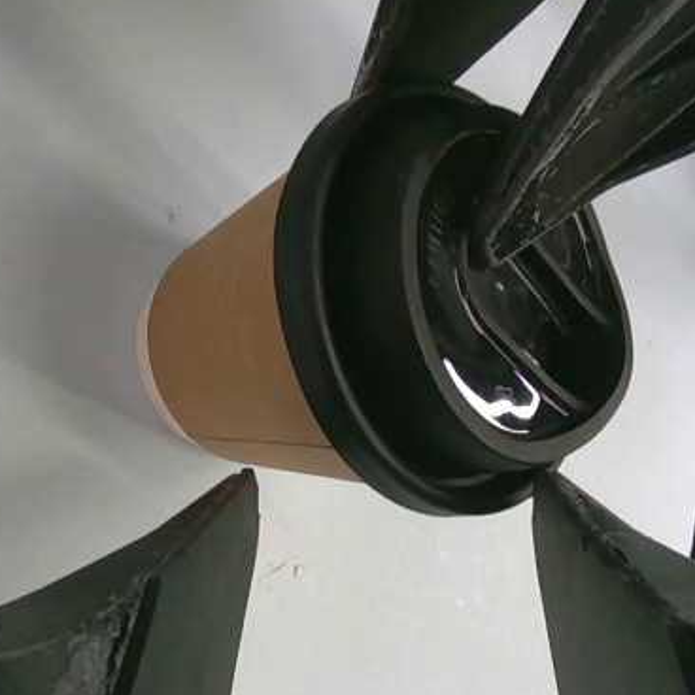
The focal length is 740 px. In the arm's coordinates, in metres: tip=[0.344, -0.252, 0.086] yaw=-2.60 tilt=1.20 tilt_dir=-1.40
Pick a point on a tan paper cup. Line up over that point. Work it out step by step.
Tan paper cup: pixel (220, 380)
Going straight down, the gripper lands at: (391, 493)
Gap right in the image: about -0.020 m
Gap up in the image: about 0.026 m
Image right, in the arm's axes = (cos(yaw), sin(yaw)) = (cos(-2.60), sin(-2.60)) = (-0.857, -0.516)
Image up, in the arm's axes = (-sin(yaw), cos(yaw)) = (0.516, -0.857)
Move = gap right * image right + gap up * image up = -0.020 * (-0.857, -0.516) + 0.026 * (0.516, -0.857) = (0.031, -0.012) m
Target = tip + move = (0.344, -0.252) + (0.031, -0.012) = (0.375, -0.264) m
Distance to move = sqrt(0.031^2 + (-0.012)^2) = 0.033 m
Already lined up (within 0.02 m)? 0.033 >= 0.02, so no
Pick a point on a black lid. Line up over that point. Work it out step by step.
Black lid: pixel (456, 372)
Going straight down, the gripper lands at: (391, 493)
Gap right in the image: about -0.005 m (measured in the arm's xy plane; from this camera angle, the point appears right of the landing spot)
Gap up in the image: about 0.021 m
Image right, in the arm's axes = (cos(yaw), sin(yaw)) = (cos(-2.60), sin(-2.60)) = (-0.857, -0.516)
Image up, in the arm's axes = (-sin(yaw), cos(yaw)) = (0.516, -0.857)
Move = gap right * image right + gap up * image up = -0.005 * (-0.857, -0.516) + 0.021 * (0.516, -0.857) = (0.015, -0.015) m
Target = tip + move = (0.344, -0.252) + (0.015, -0.015) = (0.359, -0.267) m
Distance to move = sqrt(0.015^2 + (-0.015)^2) = 0.021 m
Already lined up (within 0.02 m)? 0.021 >= 0.02, so no
